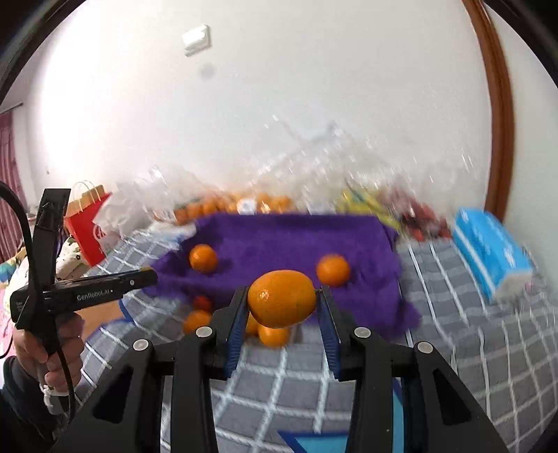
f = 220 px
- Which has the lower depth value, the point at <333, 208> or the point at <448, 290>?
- The point at <448, 290> is in front.
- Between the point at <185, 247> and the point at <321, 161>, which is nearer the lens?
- I'd say the point at <185, 247>.
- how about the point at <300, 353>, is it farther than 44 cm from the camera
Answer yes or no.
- no
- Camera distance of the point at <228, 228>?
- Around 42.2 cm.
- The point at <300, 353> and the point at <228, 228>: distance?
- 29.7 cm or so.
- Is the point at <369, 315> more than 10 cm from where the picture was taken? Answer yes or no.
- yes
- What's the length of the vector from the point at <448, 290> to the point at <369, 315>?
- Approximately 13.4 cm.
